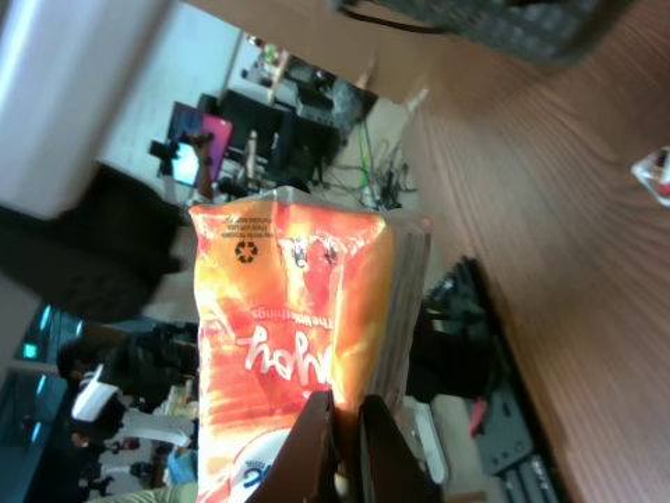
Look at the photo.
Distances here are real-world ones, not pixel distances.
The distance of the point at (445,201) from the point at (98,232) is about 50 centimeters.
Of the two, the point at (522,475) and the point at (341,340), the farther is the point at (522,475).
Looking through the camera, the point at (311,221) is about 10 centimeters away.
